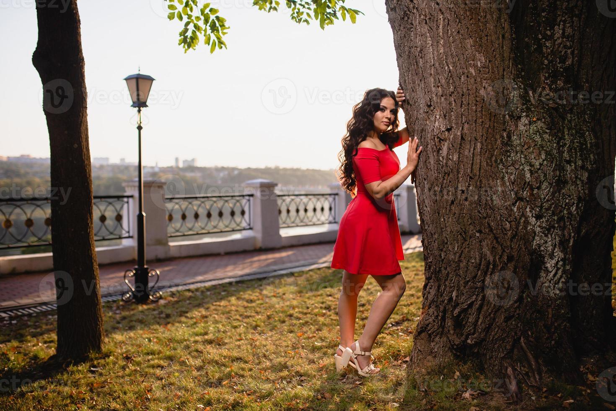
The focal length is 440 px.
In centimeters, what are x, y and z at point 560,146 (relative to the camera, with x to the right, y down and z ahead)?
(147, -34, 259)

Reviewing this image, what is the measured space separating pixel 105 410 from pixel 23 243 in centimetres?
623

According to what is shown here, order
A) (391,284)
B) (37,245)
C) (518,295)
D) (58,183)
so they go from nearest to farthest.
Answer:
(518,295) → (391,284) → (58,183) → (37,245)

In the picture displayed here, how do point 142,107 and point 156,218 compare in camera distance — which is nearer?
point 142,107

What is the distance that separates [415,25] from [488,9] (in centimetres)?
44

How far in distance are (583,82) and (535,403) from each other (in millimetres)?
1883

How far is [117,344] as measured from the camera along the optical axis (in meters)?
4.49

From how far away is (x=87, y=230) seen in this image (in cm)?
396

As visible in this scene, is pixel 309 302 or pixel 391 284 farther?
pixel 309 302

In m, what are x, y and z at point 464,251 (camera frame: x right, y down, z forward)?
(0.99, 0.29, 2.80)

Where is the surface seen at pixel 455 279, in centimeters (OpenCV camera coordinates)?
(95, 47, 285)

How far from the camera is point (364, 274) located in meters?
3.20

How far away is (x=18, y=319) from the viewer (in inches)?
216

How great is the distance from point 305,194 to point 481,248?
9589 millimetres

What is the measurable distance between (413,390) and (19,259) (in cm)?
794

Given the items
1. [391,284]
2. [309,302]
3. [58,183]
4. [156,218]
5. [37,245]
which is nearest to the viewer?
[391,284]

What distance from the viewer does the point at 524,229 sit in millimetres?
2621

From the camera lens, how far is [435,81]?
9.25ft

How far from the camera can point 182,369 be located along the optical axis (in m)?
3.82

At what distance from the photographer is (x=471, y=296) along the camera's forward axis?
2781 millimetres

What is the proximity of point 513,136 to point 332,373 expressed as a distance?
210 cm

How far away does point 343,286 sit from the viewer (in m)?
3.39

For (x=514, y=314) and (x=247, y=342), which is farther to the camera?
(x=247, y=342)
